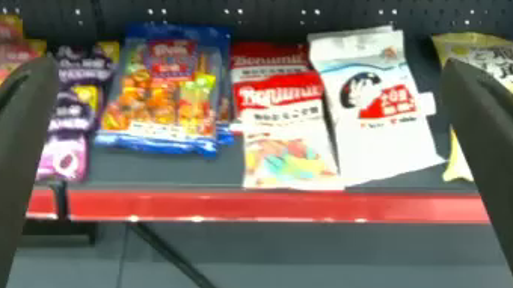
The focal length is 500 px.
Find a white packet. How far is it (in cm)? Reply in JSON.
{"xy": [377, 112], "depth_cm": 65.2}
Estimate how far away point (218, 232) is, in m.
0.994
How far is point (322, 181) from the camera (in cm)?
62.0
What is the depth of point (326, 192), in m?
0.618
